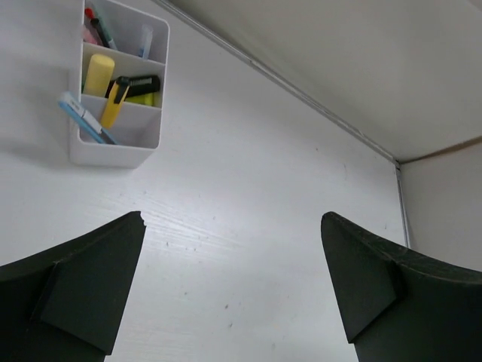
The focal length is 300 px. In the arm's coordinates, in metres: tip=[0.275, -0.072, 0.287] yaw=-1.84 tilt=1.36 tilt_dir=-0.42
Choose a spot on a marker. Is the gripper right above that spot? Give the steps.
Marker: at (83, 117)
Going straight down, the gripper lands at: (105, 275)
Offset right in the picture ~ -0.069 m
Offset up in the picture ~ 0.152 m
Picture right, in the arm's axes = (cos(yaw), sin(yaw)) = (cos(-1.84), sin(-1.84)) = (-0.266, -0.964)
Picture up, in the arm's axes = (-sin(yaw), cos(yaw)) = (0.964, -0.266)
Move = offset right * picture right + offset up * picture up = -0.069 * (-0.266, -0.964) + 0.152 * (0.964, -0.266) = (0.165, 0.026) m
Goal = tip + move = (0.275, -0.072) + (0.165, 0.026) = (0.440, -0.046) m
Distance to move = sqrt(0.165**2 + 0.026**2) = 0.167 m
Lined up (within 0.02 m)? 0.167 >= 0.02, so no
